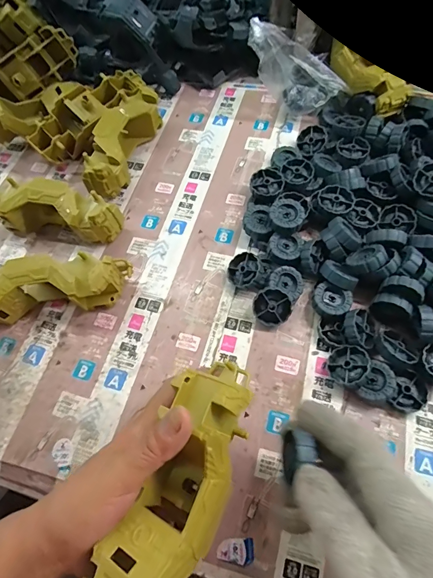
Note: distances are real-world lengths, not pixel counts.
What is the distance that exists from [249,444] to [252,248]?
0.210m

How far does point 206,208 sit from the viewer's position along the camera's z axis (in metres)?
0.451

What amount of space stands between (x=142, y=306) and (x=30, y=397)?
143 millimetres

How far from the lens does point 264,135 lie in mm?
499

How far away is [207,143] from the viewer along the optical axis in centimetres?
50.2

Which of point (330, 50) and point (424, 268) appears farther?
point (330, 50)

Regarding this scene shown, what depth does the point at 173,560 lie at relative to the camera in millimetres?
215

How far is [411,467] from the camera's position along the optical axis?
31.8cm

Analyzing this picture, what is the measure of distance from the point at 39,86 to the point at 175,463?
544mm

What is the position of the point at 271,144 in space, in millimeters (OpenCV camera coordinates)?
(75, -196, 492)

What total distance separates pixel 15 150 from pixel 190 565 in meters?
0.574

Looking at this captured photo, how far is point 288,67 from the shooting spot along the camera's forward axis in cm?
47.5

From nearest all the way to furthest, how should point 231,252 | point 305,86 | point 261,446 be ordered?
point 261,446 → point 231,252 → point 305,86

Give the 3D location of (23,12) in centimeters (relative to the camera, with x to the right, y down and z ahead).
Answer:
(-27.8, -39.7, 52.2)

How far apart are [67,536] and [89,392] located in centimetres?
15.2

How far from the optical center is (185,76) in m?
0.570

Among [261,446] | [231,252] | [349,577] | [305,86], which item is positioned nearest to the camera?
[349,577]

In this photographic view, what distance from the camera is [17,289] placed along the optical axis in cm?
36.8

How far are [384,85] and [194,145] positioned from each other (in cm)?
25.0

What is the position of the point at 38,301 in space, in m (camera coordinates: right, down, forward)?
(-0.199, 0.014, 0.406)

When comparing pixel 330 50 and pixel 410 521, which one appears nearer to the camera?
pixel 410 521

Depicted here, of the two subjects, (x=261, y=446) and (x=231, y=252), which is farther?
(x=231, y=252)

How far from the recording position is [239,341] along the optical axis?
372 mm
